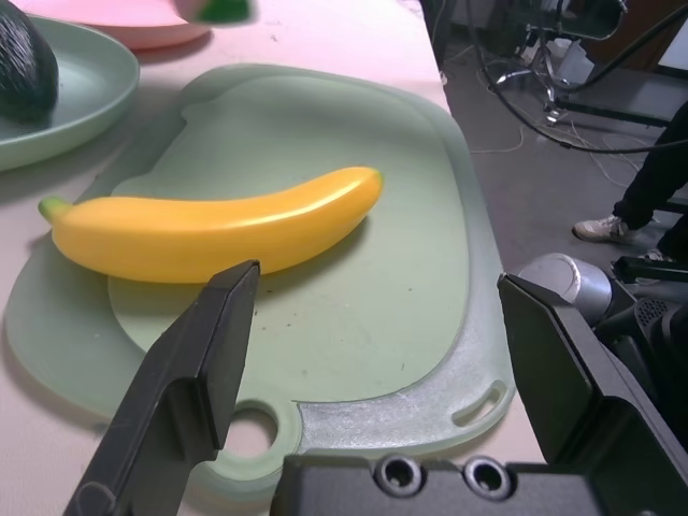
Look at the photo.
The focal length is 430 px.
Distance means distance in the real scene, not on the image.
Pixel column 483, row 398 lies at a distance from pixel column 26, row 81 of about 287 mm.
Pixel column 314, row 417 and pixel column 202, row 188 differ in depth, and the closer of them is pixel column 314, row 417.
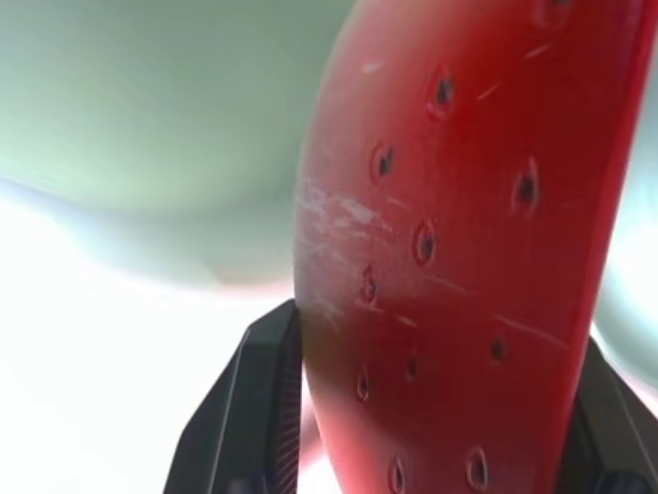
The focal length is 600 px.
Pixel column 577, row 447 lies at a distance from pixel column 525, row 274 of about 31 mm.
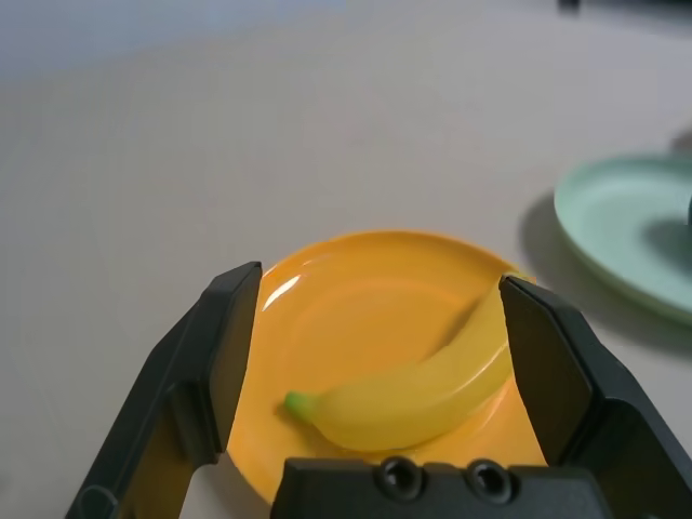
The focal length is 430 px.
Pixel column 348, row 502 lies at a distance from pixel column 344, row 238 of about 242 mm.
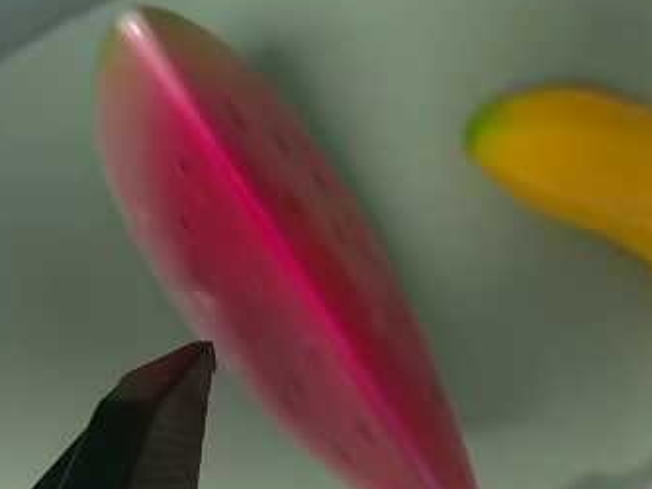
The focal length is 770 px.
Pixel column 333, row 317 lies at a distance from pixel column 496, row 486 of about 120 mm.
